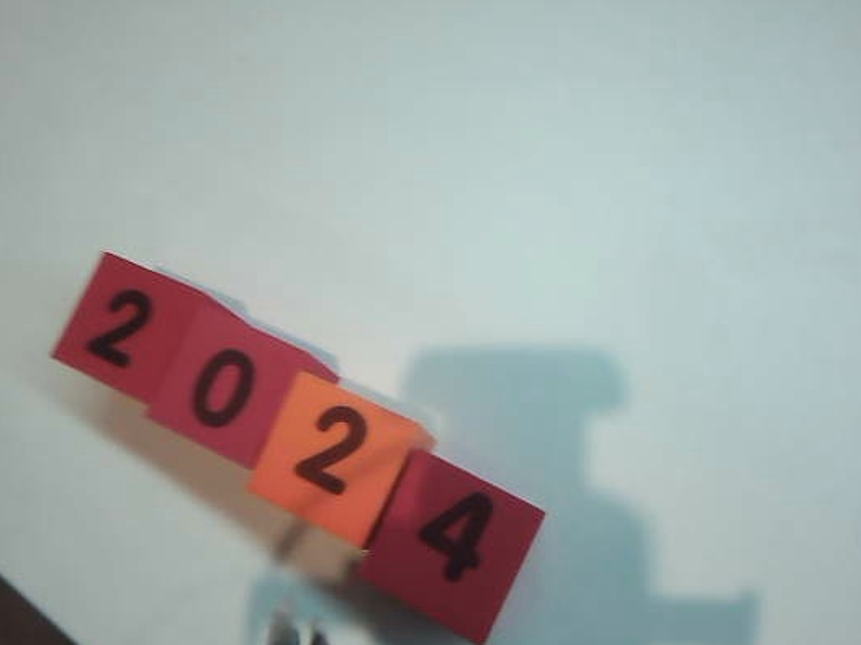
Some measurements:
> What's the orange block at (334,454)'s width?
Around 5.0 centimeters.
> how wide the red block at (454,536) is?
Around 4.9 centimeters.
